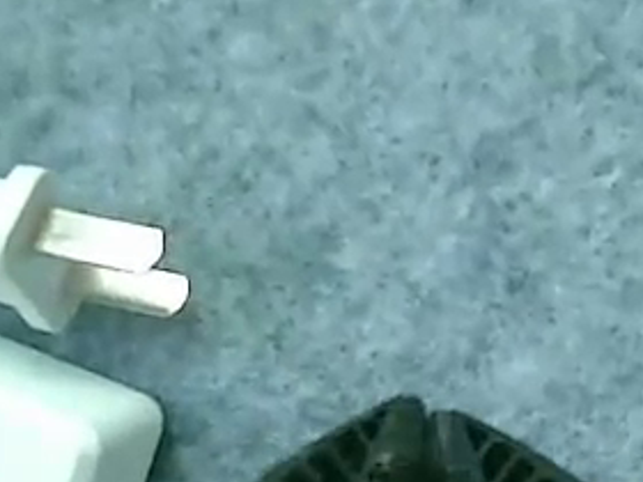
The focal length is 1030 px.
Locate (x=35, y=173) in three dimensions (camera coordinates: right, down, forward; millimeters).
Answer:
(-36, -9, 142)

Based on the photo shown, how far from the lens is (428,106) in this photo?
14.3 cm

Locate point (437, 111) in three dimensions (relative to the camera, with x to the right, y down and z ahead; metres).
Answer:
(0.016, -0.018, 0.142)

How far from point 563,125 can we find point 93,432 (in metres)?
0.072

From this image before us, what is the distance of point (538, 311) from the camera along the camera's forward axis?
13.8 centimetres

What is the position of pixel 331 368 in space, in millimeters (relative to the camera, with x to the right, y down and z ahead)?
(1, 18, 147)

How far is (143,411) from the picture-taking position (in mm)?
147

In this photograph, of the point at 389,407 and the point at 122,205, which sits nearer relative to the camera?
the point at 389,407

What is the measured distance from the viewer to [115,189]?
0.156 metres

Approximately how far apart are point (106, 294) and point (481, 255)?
0.172 ft

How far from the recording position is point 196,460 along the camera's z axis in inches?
6.05

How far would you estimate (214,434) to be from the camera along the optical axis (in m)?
0.153

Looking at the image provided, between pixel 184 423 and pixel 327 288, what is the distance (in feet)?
0.094

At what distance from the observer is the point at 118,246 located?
0.144m

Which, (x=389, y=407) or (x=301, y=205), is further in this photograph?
(x=301, y=205)

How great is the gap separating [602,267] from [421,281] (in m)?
0.025

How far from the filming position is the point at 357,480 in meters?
0.111

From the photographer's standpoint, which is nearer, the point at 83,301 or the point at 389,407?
the point at 389,407

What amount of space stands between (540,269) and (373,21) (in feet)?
0.136

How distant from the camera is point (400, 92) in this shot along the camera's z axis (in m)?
0.144

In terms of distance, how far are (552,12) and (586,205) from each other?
27mm
